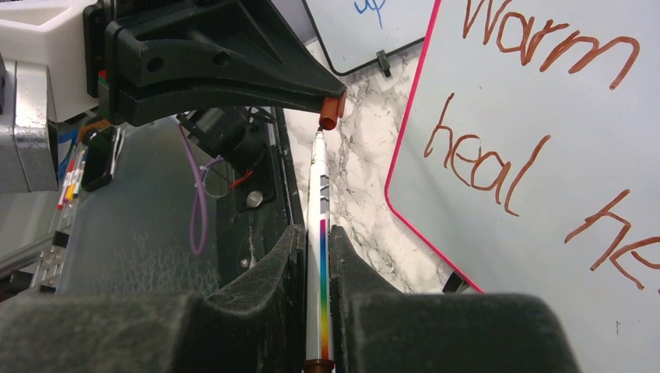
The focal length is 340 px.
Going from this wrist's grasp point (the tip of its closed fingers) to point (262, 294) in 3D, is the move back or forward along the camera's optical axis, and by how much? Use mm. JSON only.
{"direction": "back", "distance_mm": 76}

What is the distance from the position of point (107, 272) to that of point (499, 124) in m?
0.664

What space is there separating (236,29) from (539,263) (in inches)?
10.85

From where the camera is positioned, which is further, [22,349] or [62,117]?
[62,117]

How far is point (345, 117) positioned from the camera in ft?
1.778

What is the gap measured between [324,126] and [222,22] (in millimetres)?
79

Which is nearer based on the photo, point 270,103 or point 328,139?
point 270,103

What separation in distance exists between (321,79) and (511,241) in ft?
0.675

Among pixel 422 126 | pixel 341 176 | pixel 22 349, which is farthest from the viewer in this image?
pixel 341 176

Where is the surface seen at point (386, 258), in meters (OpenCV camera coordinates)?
(0.066, 0.084, 0.407)

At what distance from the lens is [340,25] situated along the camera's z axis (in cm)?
52.8

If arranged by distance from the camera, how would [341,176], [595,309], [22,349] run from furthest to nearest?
[341,176]
[595,309]
[22,349]

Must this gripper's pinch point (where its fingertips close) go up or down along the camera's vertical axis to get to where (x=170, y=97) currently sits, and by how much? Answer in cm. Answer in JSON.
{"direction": "up", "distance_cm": 6.5}

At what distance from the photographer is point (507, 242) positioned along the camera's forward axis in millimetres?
284

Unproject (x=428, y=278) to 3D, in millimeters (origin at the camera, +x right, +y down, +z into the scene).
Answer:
(108, 100, 376)

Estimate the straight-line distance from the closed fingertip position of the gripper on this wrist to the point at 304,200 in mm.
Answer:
350

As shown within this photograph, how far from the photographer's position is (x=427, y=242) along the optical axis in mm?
368

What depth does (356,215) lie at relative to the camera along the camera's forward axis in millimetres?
451

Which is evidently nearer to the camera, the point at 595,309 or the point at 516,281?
the point at 595,309

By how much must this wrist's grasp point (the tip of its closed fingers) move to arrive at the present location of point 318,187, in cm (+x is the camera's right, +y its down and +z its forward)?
(-0.1, -1.9, 0.9)

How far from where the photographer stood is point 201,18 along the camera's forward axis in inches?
6.57

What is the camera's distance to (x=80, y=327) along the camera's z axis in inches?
1.23

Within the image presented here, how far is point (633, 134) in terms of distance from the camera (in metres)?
0.196

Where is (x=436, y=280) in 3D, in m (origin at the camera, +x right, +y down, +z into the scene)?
(0.115, 0.101, 0.372)

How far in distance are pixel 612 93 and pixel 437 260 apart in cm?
23.4

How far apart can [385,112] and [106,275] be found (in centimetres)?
56.3

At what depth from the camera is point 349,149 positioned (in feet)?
1.666
